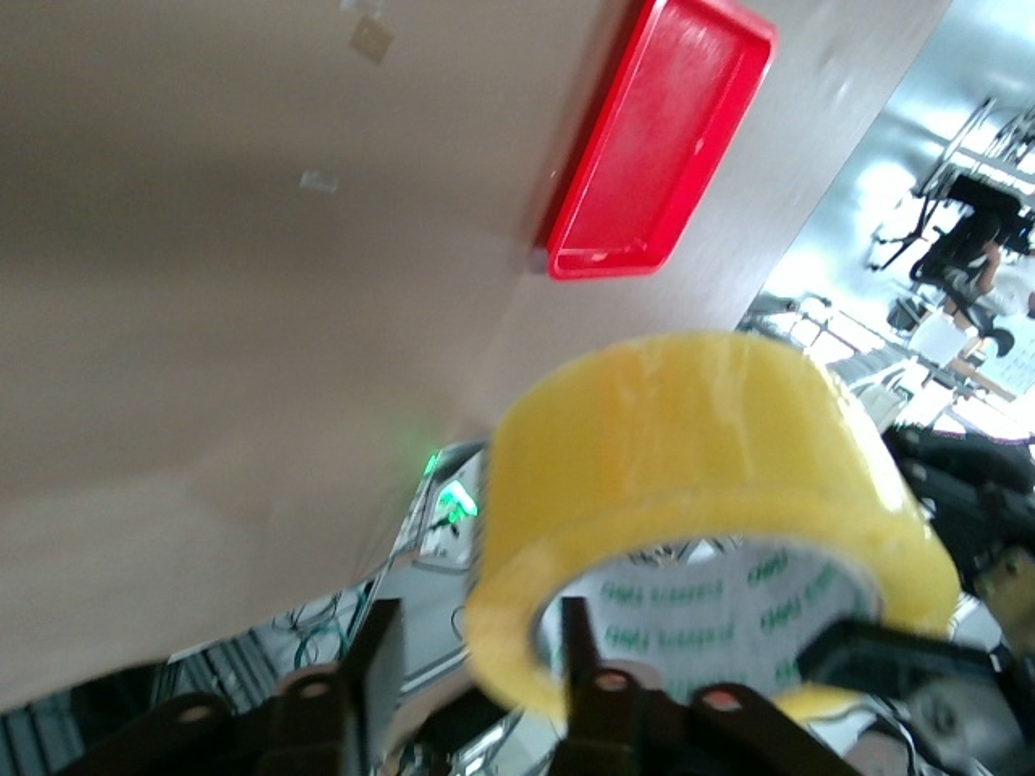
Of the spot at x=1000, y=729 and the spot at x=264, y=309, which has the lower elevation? The spot at x=264, y=309
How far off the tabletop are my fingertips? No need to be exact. Approximately 16 inches
